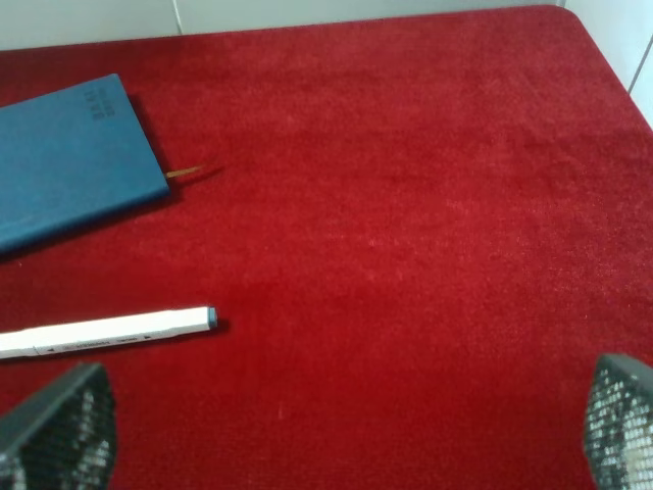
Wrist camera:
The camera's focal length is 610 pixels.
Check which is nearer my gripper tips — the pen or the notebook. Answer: The pen
